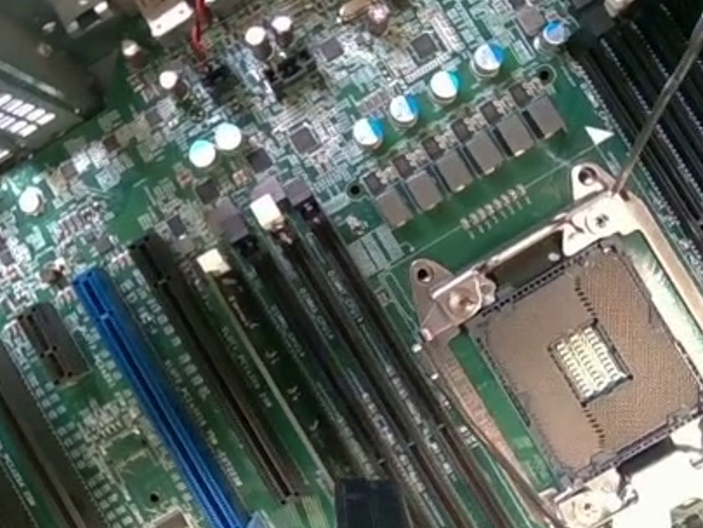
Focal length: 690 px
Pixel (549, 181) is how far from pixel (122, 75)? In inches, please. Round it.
roughly 5 inches
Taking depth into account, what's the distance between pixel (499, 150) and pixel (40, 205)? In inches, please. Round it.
roughly 6 inches
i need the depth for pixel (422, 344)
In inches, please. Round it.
roughly 8 inches
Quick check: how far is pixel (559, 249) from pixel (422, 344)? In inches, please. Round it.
roughly 2 inches
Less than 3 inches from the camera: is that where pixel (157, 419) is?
no
